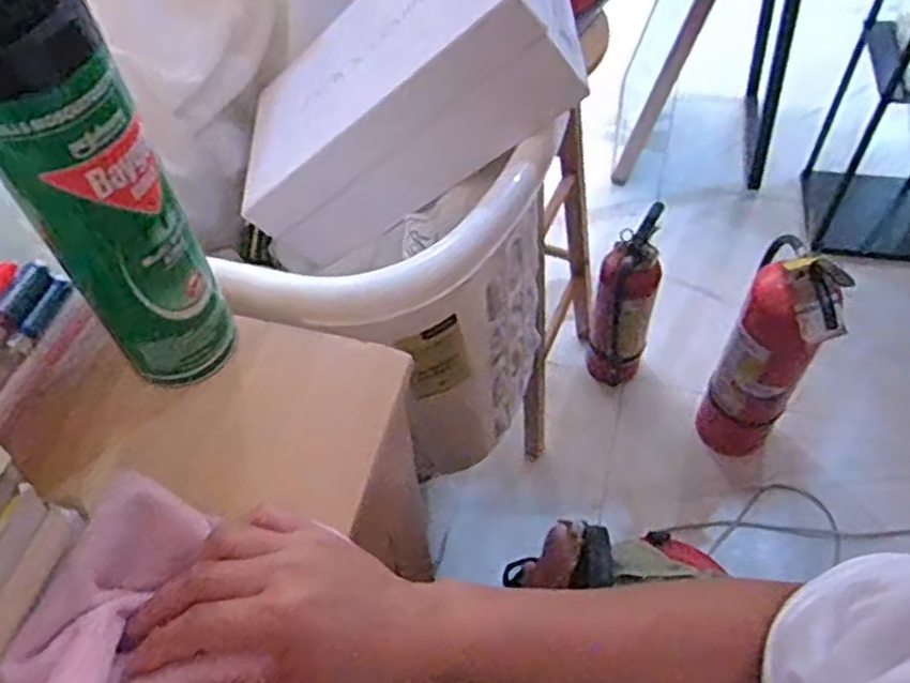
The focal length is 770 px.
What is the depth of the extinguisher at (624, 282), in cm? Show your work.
Edges: (656, 201), (612, 386)
Physical size ≈ 35.5 cm
Apparent size = √((656 − 612)² + (386 − 201)²) = 190 px
Distance from the camera = focal length × physical size ÷ apparent size = 770 × 35.5 ÷ 190 = 143.9 cm
